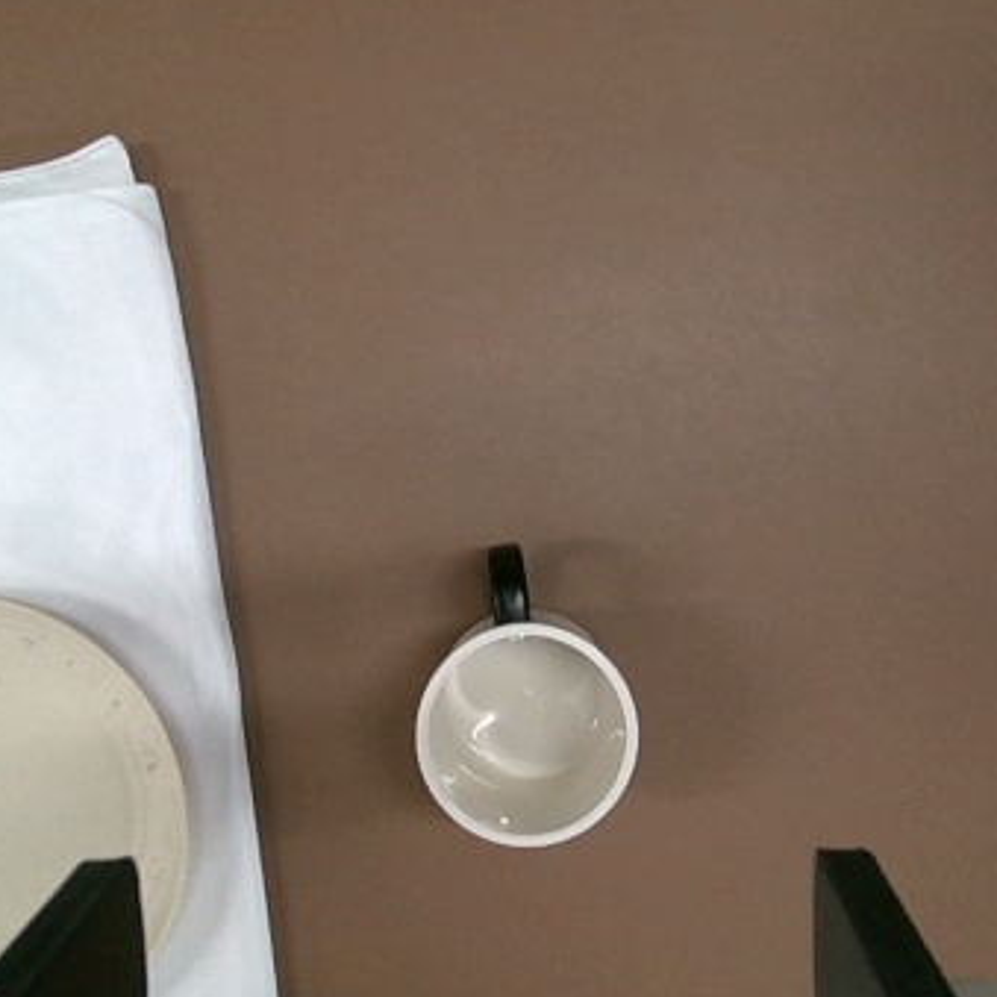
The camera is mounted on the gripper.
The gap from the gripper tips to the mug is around 40.6 centimetres.
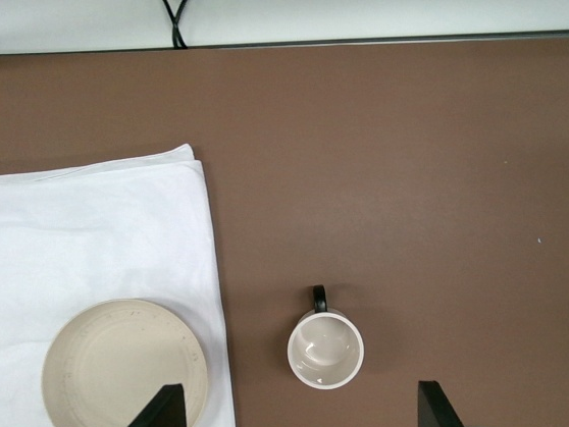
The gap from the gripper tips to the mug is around 41.5 centimetres.
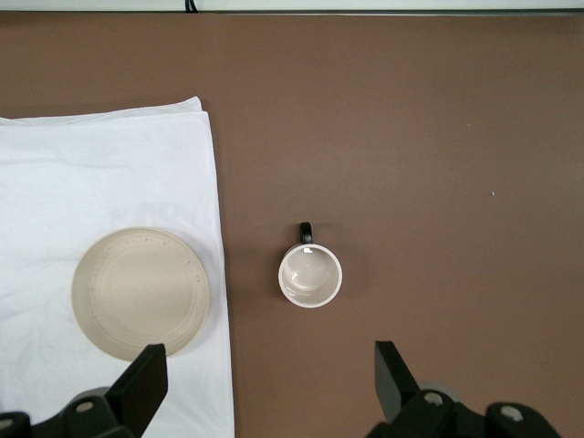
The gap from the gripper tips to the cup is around 44.3 centimetres.
